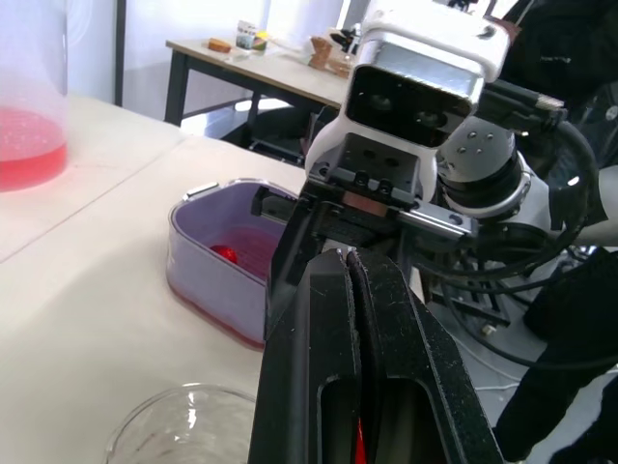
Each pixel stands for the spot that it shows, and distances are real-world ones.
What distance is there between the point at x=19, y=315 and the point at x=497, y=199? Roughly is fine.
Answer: 36 centimetres
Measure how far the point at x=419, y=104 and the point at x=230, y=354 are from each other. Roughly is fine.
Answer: 24 centimetres
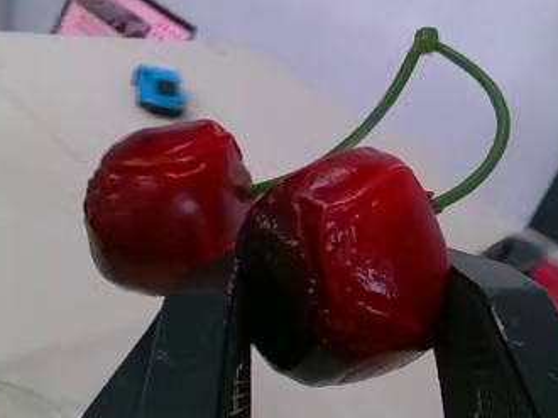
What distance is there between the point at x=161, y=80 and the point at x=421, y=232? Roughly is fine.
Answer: 58 centimetres
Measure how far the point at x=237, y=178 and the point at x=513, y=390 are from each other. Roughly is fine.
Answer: 6 centimetres
